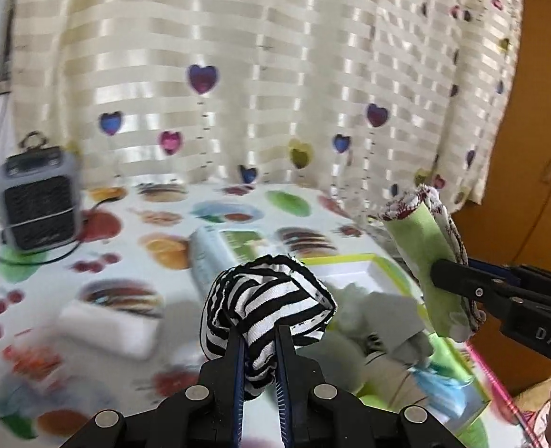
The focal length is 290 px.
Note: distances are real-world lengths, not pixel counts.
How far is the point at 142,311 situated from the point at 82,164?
1.191 feet

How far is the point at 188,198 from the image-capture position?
521mm

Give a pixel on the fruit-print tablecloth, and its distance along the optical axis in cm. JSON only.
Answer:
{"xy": [105, 269], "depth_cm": 31.7}

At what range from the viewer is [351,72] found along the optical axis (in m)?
0.57

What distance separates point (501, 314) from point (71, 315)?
13.24 inches

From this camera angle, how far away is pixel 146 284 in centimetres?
31.7

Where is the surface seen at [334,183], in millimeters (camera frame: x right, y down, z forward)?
(146, -102, 722)

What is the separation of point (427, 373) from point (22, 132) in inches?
27.87

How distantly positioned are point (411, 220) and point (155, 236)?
34.6 cm

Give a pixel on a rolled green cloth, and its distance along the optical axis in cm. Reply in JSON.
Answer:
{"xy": [419, 245], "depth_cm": 17.2}

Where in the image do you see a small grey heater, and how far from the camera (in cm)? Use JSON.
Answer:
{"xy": [36, 202], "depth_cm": 26.5}

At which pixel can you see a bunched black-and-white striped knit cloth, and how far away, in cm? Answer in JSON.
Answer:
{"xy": [267, 302], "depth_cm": 12.5}

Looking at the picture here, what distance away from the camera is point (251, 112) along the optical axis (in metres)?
0.58

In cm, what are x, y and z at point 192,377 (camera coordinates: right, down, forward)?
(-7.5, 13.8, 23.3)

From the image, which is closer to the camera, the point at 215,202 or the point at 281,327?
the point at 281,327

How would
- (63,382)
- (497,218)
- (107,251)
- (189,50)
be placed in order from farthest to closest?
(497,218) → (189,50) → (107,251) → (63,382)

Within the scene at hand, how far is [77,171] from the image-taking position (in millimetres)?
301

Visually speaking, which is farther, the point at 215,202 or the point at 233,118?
the point at 233,118

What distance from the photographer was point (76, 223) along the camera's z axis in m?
0.33

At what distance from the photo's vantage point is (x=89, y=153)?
462 millimetres

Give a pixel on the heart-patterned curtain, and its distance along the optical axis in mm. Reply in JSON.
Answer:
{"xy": [257, 55], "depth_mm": 498}

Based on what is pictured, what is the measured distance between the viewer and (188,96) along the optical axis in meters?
0.53
